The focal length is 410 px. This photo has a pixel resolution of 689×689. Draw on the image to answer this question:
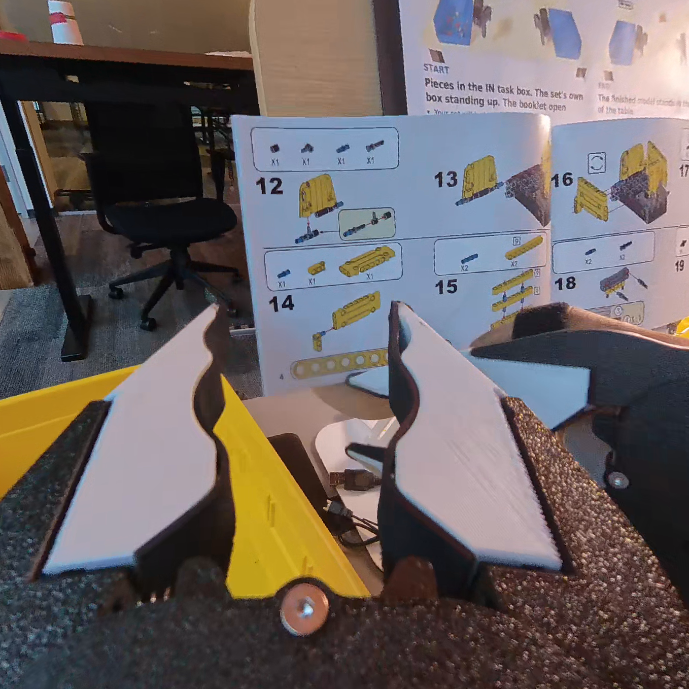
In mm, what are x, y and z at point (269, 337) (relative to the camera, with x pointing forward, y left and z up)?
(191, 37, 3)

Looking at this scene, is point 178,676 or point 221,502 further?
point 221,502

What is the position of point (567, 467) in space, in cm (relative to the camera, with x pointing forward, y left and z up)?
(8.0, -4.1, -2.3)

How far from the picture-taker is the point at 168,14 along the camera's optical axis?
276.5 centimetres

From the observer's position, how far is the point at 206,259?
2.53 metres

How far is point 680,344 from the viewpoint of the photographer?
0.476 feet

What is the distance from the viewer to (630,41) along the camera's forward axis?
276 mm

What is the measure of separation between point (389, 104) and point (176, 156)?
200.9 centimetres

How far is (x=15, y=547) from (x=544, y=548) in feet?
0.27

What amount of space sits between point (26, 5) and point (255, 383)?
2.94 metres

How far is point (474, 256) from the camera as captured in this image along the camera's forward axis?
0.21 m

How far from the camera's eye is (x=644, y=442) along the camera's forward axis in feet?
0.45

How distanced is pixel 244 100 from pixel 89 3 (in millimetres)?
2252

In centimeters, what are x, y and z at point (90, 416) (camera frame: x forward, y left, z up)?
(8.3, 5.5, -1.5)

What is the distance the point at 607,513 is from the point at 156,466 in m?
0.08

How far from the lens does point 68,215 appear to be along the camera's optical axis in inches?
118.68

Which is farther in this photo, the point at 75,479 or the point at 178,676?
the point at 75,479

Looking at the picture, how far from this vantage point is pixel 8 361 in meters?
1.49

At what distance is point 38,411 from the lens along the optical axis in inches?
10.95

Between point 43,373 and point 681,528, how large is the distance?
1819mm
